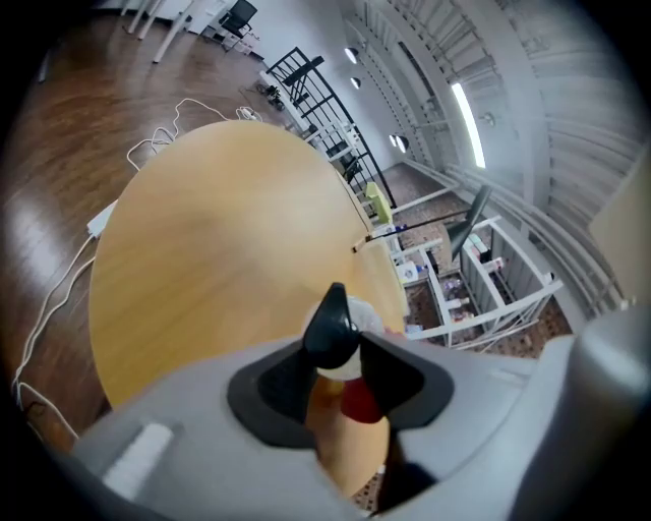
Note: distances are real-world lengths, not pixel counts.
Straight-line distance, pixel (412, 238) to pixel (376, 251)? Reply in plain English.
Answer:
My estimate is 248.9 centimetres.
What depth would a depth sensor at the camera report for pixel (376, 251)? Reply in plain English.
Answer:
41.0 centimetres or so.
Depth difference? pixel (412, 238) vs. pixel (267, 162). Reply in plain English.
Answer:
About 229.8 centimetres further away.
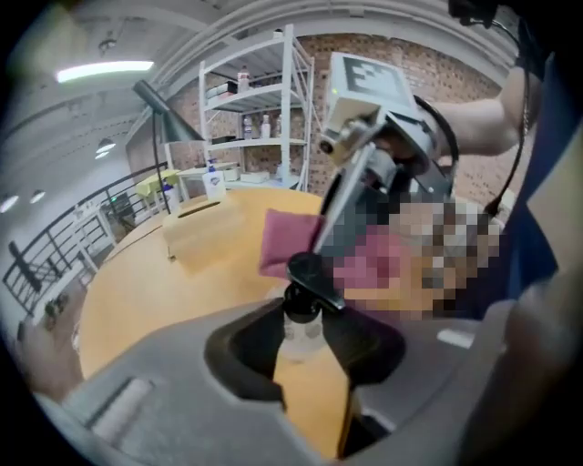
Straight-line distance, pixel (252, 117) to pixel (291, 316)? Reply in plain English.
Answer:
My estimate is 200.5 centimetres.
What depth would a depth sensor at the camera report for pixel (252, 117)? Reply in plain English.
Answer:
135.5 centimetres or so.
Depth difference? pixel (267, 198) vs. pixel (315, 234). Reply in plain English.
Answer:
About 47.9 centimetres further away.
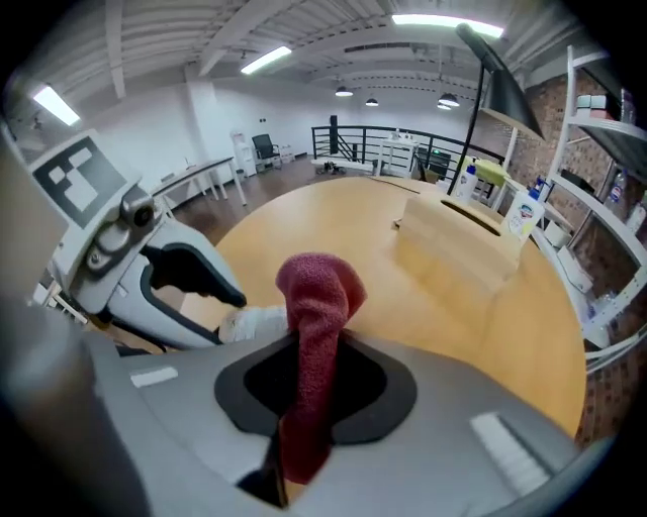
Straight-line distance, pixel (325, 123) to pixel (303, 273)? Reply in plain English.
Answer:
My estimate is 573.1 centimetres.
What depth would a depth sensor at the camera report for pixel (306, 364)? Reply in plain English.
Answer:
7.6 centimetres or so.
Depth difference? pixel (235, 207) vs. pixel (236, 238). Reply in plain English.
Answer:
About 199.0 centimetres further away.
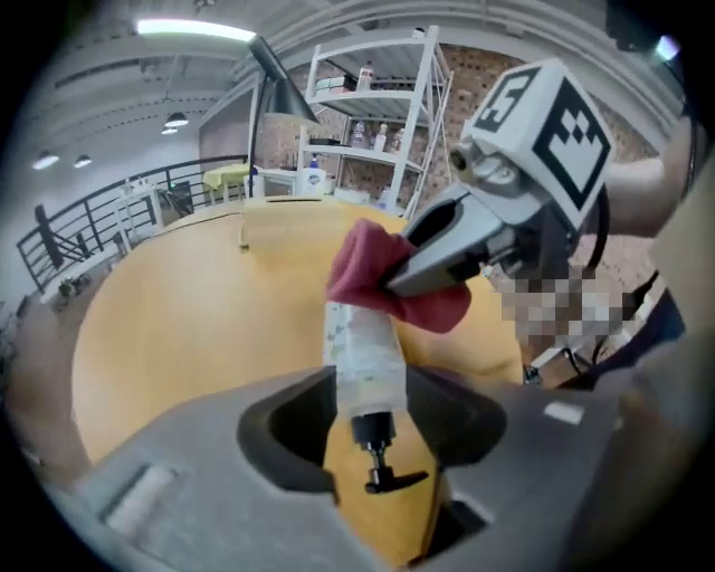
Straight-line distance, pixel (383, 215) to pixel (498, 295)? Reply in plain English.
Answer:
My estimate is 51.5 centimetres.
What depth would a depth sensor at the camera report for pixel (498, 295)? Reply in plain English.
Answer:
34.6 centimetres or so.
Depth difference? pixel (346, 206) vs. pixel (358, 341). Reply in plain English.
Answer:
About 55.9 centimetres further away.
